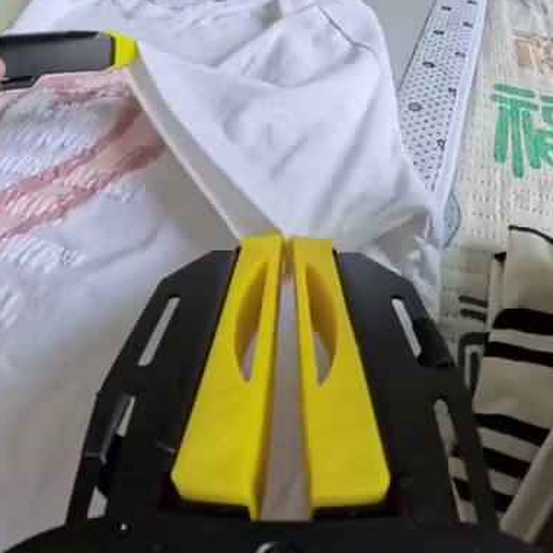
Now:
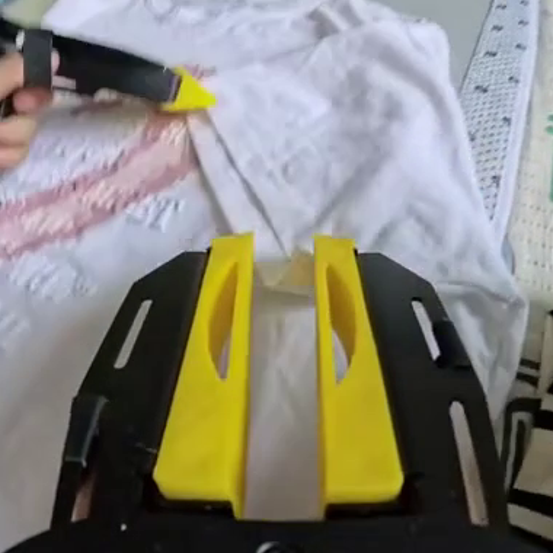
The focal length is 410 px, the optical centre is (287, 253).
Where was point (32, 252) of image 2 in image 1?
[21, 234]
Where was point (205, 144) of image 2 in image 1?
[173, 128]
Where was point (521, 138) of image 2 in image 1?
[466, 106]
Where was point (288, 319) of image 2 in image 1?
hidden
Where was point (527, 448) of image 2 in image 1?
[479, 375]
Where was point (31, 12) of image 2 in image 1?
[1, 16]
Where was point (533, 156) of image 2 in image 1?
[477, 121]
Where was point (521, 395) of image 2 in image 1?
[471, 330]
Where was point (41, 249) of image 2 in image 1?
[29, 231]
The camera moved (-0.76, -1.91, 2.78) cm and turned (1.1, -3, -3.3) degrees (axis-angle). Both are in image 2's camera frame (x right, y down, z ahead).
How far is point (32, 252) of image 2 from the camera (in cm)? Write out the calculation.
Match in image 1: (21, 234)
Lens distortion: too large to triangulate
Depth ≈ 24.7 cm
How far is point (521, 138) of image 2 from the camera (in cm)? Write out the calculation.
Match in image 1: (466, 106)
Lens distortion: too large to triangulate
Depth ≈ 27.7 cm
